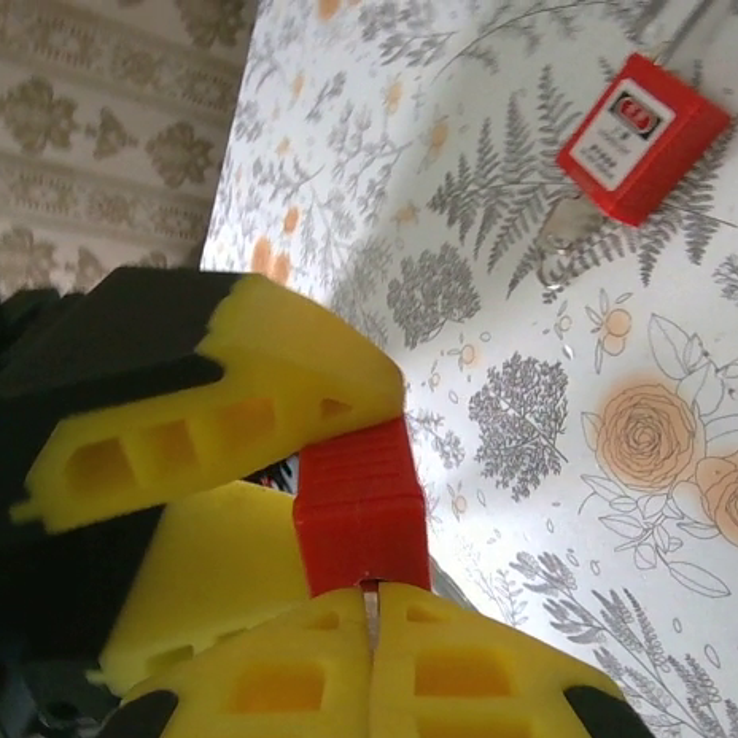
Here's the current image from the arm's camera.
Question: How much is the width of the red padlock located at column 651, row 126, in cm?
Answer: about 4.0 centimeters

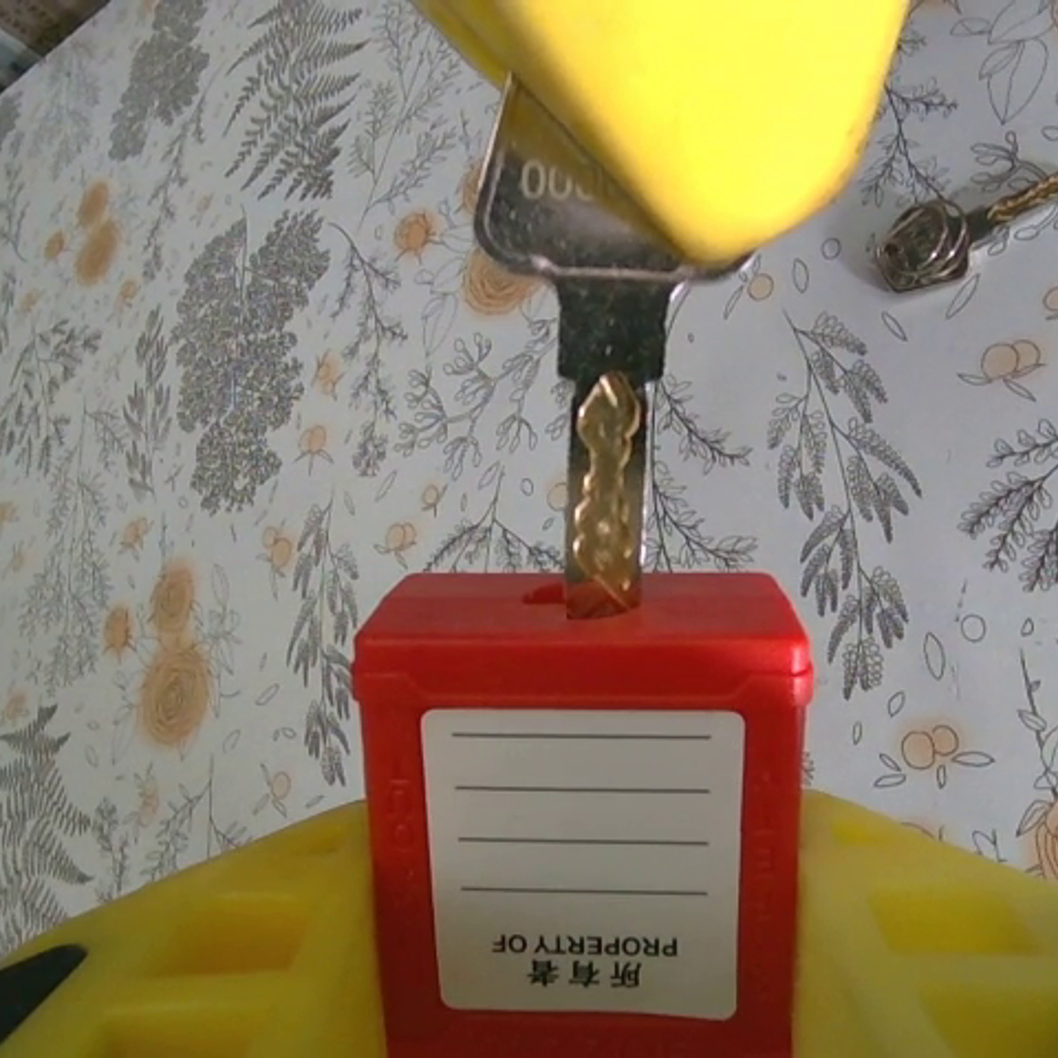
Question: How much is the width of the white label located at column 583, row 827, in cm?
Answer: about 2.6 centimeters

